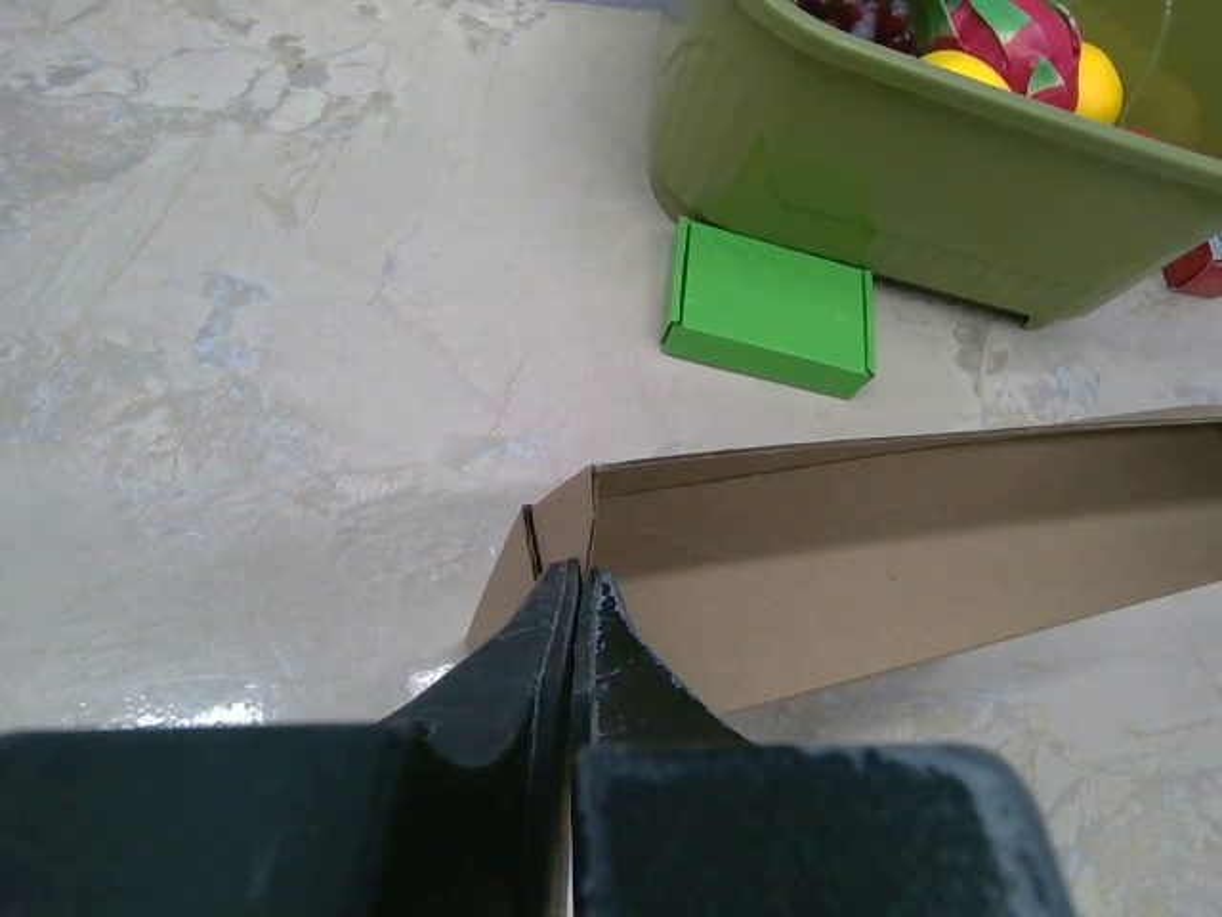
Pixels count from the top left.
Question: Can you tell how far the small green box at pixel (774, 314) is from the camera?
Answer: 44.3cm

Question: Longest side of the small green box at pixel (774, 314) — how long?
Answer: 12.9cm

